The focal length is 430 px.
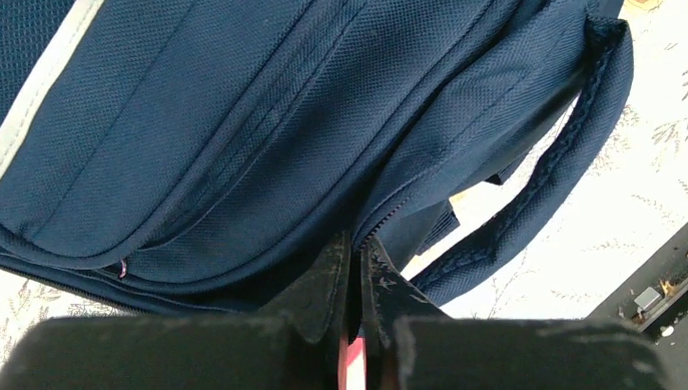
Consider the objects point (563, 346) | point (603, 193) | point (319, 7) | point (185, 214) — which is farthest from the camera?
point (603, 193)

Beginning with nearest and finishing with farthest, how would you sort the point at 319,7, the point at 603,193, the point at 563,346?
the point at 563,346 → the point at 319,7 → the point at 603,193

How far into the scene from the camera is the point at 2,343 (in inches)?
11.88

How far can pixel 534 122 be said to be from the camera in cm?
14.5

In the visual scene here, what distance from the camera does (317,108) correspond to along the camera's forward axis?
0.125 m

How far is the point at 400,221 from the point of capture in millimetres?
145

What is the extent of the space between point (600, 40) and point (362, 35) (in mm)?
79

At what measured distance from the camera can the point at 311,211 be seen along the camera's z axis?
0.444 ft

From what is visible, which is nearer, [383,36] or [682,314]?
[383,36]

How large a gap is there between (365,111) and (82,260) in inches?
3.94

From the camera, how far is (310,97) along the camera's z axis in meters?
0.125

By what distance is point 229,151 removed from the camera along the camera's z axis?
5.11 inches

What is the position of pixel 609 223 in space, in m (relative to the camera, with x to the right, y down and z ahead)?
(0.156, 0.016, 0.244)

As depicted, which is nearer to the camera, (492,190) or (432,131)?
(432,131)

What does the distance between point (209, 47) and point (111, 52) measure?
0.024 meters

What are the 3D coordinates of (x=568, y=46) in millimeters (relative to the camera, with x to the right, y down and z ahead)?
(68, -45, 127)

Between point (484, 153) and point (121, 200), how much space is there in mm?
111

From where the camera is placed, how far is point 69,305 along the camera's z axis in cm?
29.0

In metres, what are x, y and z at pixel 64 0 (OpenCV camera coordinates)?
(-0.067, -0.047, 0.104)

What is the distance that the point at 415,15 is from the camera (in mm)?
114

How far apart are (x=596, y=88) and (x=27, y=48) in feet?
0.532

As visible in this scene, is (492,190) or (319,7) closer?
(319,7)

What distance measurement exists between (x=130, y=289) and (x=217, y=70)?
86 mm
